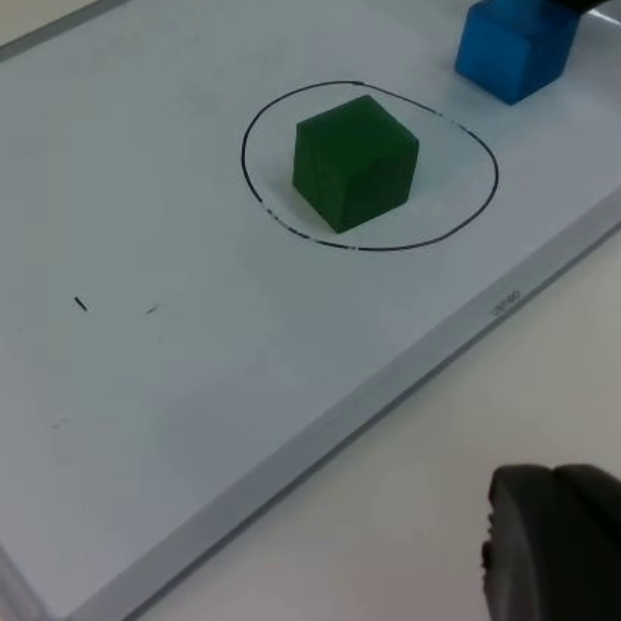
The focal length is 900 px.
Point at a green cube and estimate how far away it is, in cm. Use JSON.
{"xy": [354, 161], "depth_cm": 49.4}
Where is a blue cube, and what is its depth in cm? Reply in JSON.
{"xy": [514, 44], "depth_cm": 58.1}
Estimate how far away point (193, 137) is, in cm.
59.1
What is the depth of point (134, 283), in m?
0.51
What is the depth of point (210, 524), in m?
0.41
